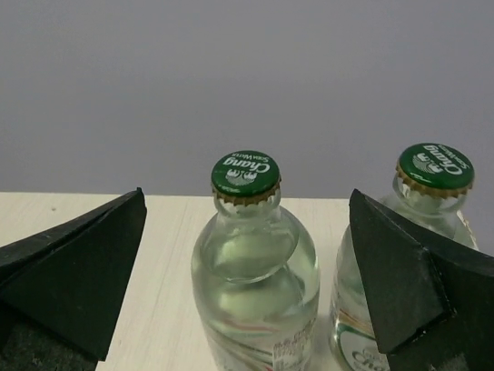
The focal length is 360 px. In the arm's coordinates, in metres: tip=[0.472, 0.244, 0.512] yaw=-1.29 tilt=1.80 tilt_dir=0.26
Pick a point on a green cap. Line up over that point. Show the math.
Green cap: at (435, 169)
Where the gripper would land: (245, 200)
Error right in the picture ≈ 0.071 m
Error up in the picture ≈ -0.007 m, ignoring height (the point only appears above the landing spot because of the viewpoint)
Picture right, in the arm's axes = (cos(yaw), sin(yaw)) = (cos(-1.29), sin(-1.29)) = (0.277, -0.961)
Picture up, in the arm's axes = (-sin(yaw), cos(yaw)) = (0.961, 0.277)
Move = error right × picture right + error up × picture up = 0.071 × (0.277, -0.961) + (-0.007) × (0.961, 0.277) = (0.013, -0.070) m
Goal = tip + move = (0.472, 0.244) + (0.013, -0.070) = (0.485, 0.174) m
Distance to move = √(0.013² + (-0.070)²) = 0.071 m
Lined up before moving (within 0.02 m)? 0.071 ≥ 0.02, so no
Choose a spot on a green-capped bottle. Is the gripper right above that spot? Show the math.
Green-capped bottle: at (255, 269)
Where the gripper would land: (245, 200)
Error right in the picture ≈ 0.003 m
Error up in the picture ≈ -0.020 m
Picture right, in the arm's axes = (cos(yaw), sin(yaw)) = (cos(-1.29), sin(-1.29)) = (0.277, -0.961)
Picture up, in the arm's axes = (-sin(yaw), cos(yaw)) = (0.961, 0.277)
Move = error right × picture right + error up × picture up = 0.003 × (0.277, -0.961) + (-0.020) × (0.961, 0.277) = (-0.018, -0.008) m
Goal = tip + move = (0.472, 0.244) + (-0.018, -0.008) = (0.454, 0.236) m
Distance to move = √((-0.018)² + (-0.008)²) = 0.01970 m
Lined up (within 0.02 m)? 0.01970 < 0.02, so yes
